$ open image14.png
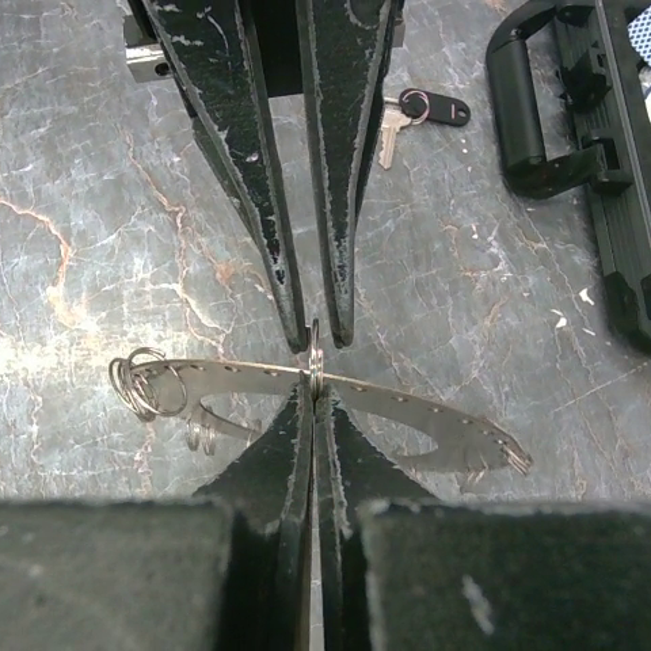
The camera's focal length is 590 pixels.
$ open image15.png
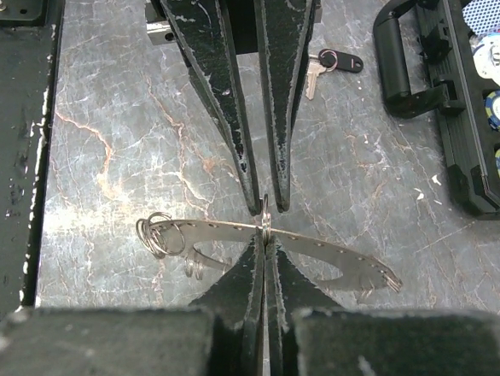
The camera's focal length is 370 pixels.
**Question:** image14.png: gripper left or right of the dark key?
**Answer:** Left.

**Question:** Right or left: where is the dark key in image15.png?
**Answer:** Right.

